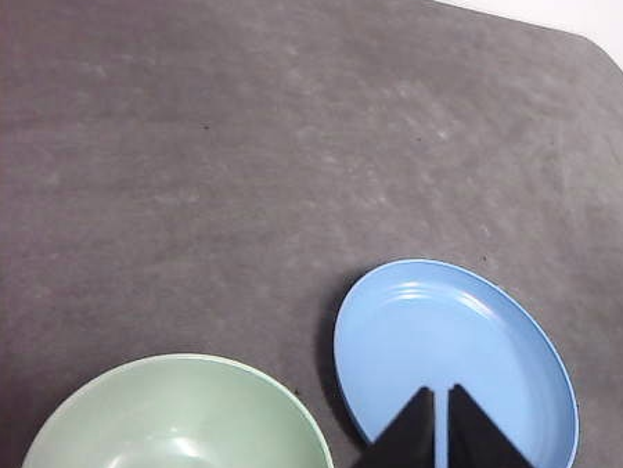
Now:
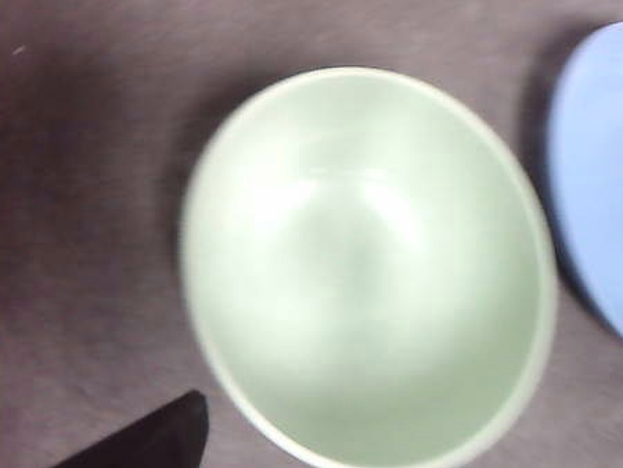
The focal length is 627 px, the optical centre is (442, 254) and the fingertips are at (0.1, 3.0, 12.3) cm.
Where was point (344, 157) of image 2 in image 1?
[143, 427]
